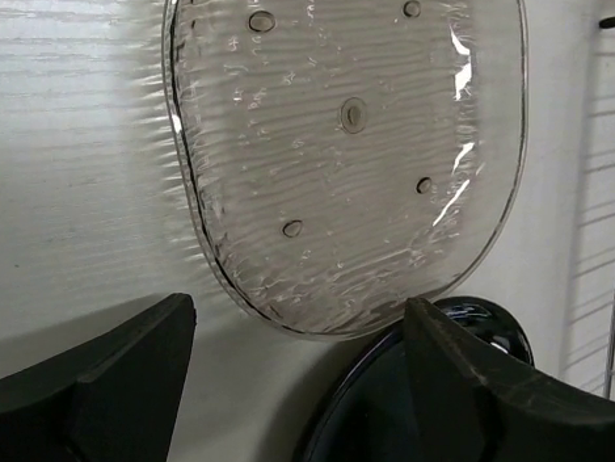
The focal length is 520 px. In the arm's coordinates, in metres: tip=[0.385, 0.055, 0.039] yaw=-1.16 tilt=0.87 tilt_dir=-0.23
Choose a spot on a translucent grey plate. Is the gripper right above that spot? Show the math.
Translucent grey plate: pixel (345, 64)
Spot straight below the gripper: (250, 285)
Gap right in the picture ~ 0.038 m
Gap up in the picture ~ 0.072 m
Picture right, in the arm's axes = (cos(yaw), sin(yaw)) = (cos(-1.16), sin(-1.16)) = (0.399, -0.917)
Picture up, in the arm's axes = (-sin(yaw), cos(yaw)) = (0.917, 0.399)
Move = gap right * picture right + gap up * picture up = 0.038 * (0.399, -0.917) + 0.072 * (0.917, 0.399) = (0.081, -0.006) m
Target = tip + move = (0.385, 0.055) + (0.081, -0.006) = (0.466, 0.049) m
Length of the move = sqrt(0.081**2 + (-0.006)**2) = 0.081 m
Lined up (within 0.02 m)? 0.081 >= 0.02, so no
